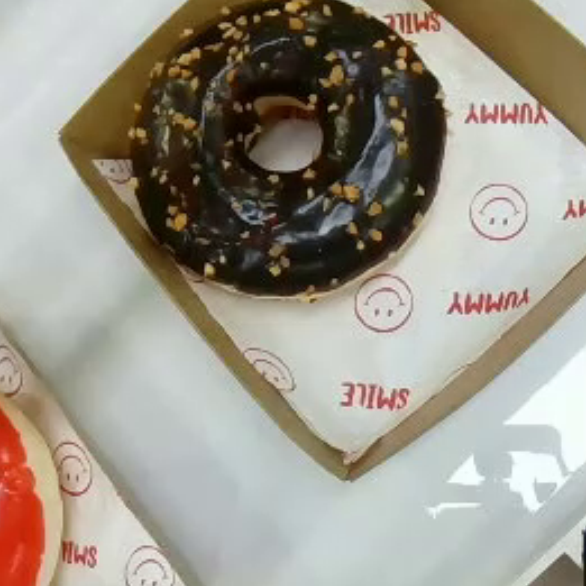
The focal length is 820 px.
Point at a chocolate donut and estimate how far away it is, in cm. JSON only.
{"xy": [261, 230], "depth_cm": 22.5}
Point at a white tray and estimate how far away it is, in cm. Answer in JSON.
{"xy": [346, 584], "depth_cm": 22.9}
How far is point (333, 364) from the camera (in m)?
0.23
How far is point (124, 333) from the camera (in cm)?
25.8
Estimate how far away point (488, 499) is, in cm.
22.4
